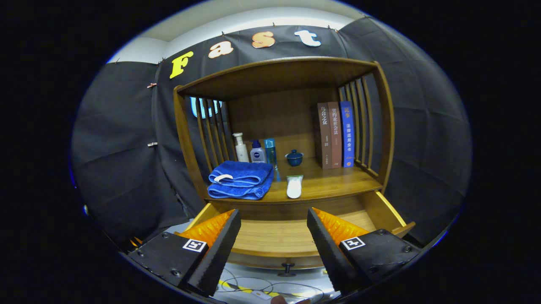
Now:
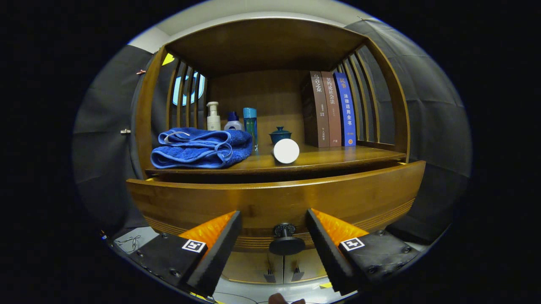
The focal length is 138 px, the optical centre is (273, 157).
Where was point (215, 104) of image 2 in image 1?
[240, 135]
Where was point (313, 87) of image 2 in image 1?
[319, 120]
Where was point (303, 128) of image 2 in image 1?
[313, 145]
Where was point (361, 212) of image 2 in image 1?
hidden
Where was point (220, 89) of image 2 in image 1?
[240, 112]
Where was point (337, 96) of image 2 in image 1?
[341, 126]
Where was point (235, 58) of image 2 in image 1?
[248, 89]
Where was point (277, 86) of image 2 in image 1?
[290, 108]
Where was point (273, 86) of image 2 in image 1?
[286, 108]
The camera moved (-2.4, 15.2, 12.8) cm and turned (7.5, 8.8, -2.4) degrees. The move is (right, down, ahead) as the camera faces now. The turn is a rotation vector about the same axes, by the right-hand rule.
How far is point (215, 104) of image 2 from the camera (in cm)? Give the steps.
Same point in image 1: (240, 135)
Lens distortion: too large to triangulate
Depth by eye ≈ 37.4 cm
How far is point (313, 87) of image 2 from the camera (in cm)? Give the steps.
Same point in image 1: (319, 120)
Lens distortion: too large to triangulate
Depth by eye ≈ 33.5 cm
